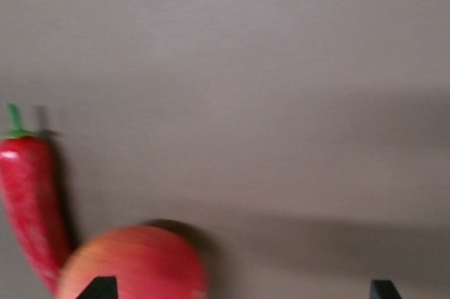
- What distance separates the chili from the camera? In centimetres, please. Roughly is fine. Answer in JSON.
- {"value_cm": 27}
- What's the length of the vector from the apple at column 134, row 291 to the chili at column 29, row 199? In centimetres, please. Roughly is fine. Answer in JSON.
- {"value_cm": 10}
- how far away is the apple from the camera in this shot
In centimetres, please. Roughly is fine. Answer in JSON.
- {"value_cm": 22}
